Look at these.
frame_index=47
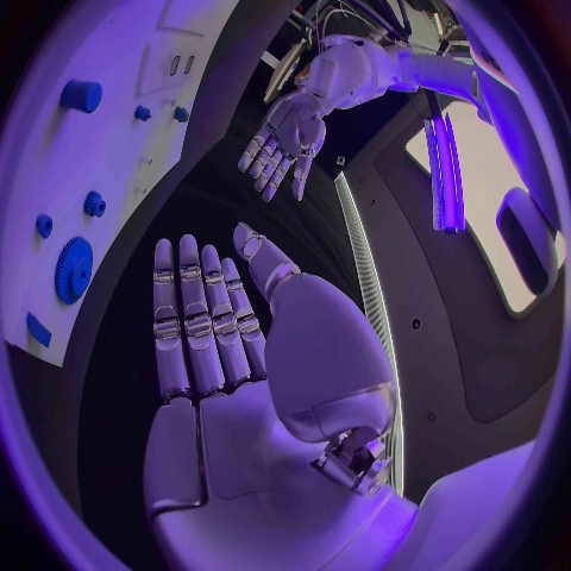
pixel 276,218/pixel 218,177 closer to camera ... Pixel 218,177.
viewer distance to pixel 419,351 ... 93.8 cm.
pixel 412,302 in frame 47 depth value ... 111.9 cm.
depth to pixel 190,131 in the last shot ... 27.8 cm.
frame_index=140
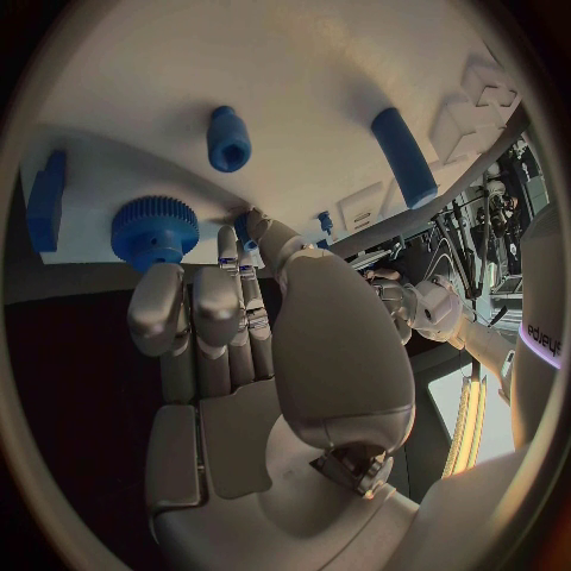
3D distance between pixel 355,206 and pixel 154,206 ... 17.8 cm.
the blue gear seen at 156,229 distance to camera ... 7.4 cm.
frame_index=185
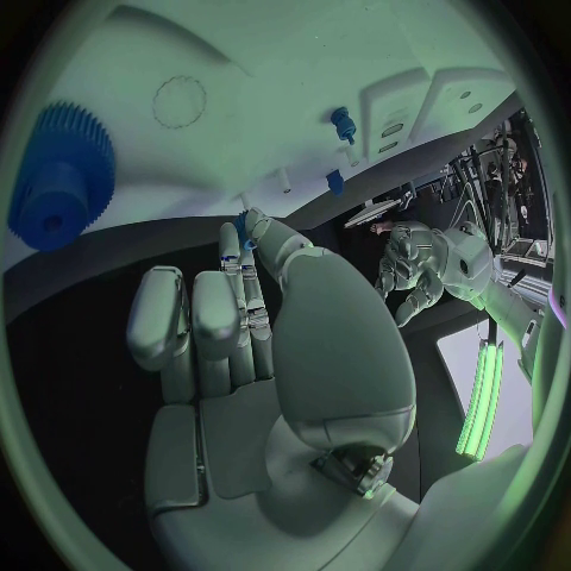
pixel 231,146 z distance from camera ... 8.3 cm.
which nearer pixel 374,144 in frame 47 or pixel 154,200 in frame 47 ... Pixel 154,200 in frame 47.
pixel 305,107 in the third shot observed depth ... 7.4 cm.
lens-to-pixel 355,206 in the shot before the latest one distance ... 15.7 cm.
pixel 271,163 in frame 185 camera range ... 12.2 cm.
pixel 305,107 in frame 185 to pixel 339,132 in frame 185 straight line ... 3.2 cm.
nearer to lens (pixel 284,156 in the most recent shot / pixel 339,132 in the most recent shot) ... Pixel 339,132 in the most recent shot.
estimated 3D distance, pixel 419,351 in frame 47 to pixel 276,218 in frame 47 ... 134.1 cm.
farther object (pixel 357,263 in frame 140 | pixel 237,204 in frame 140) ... Pixel 357,263 in frame 140.
